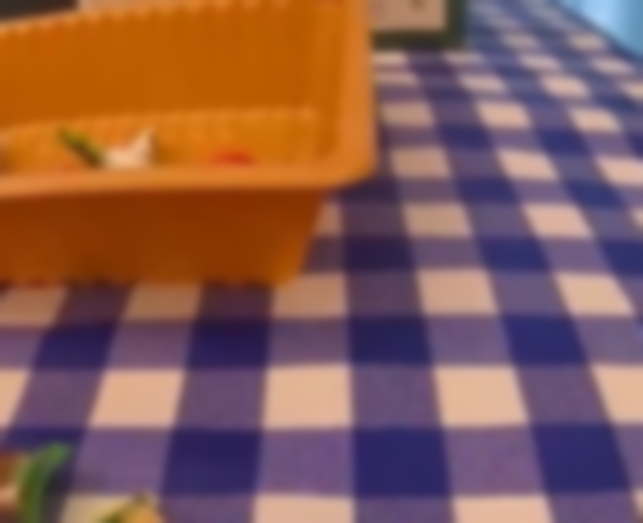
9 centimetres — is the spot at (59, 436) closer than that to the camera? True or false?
false
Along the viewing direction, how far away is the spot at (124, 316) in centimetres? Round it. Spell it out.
twenty-seven centimetres
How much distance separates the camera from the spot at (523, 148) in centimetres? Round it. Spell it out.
thirty-eight centimetres
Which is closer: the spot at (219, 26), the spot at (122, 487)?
the spot at (122, 487)
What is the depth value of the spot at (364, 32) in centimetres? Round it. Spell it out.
thirty-three centimetres
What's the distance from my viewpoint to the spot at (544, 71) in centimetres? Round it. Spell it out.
forty-nine centimetres
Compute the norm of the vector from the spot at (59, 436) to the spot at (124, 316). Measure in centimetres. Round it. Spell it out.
six centimetres
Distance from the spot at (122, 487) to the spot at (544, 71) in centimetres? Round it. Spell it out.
forty-one centimetres
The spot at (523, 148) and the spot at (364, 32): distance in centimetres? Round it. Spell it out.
eleven centimetres
